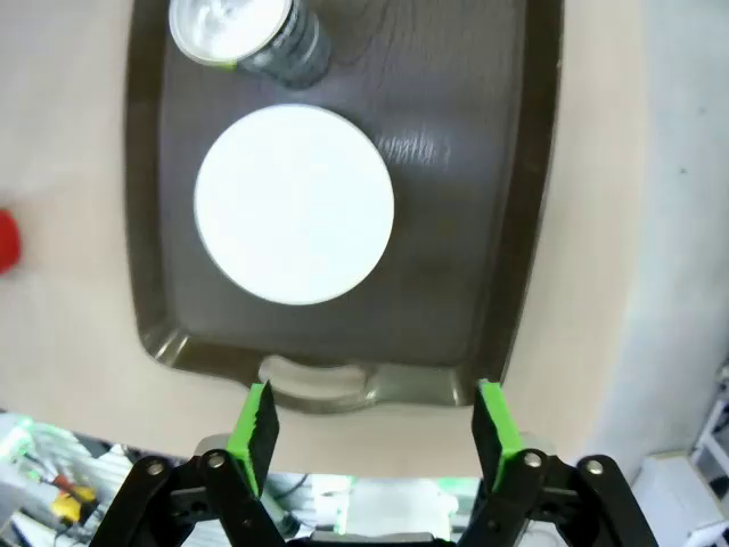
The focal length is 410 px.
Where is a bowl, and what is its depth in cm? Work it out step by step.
Pixel: (294, 205)
Edge pixels: (293, 104), (293, 304)
Size in the image = 304 - 104 = 200 px
True size: about 11.3 cm
Depth = focal length * true size / size in the image = 410 * 11.3 / 200 = 23.2 cm
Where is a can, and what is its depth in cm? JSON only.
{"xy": [245, 34], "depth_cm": 13.4}
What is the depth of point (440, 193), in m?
0.269
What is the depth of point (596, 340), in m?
0.303
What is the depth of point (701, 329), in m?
1.203
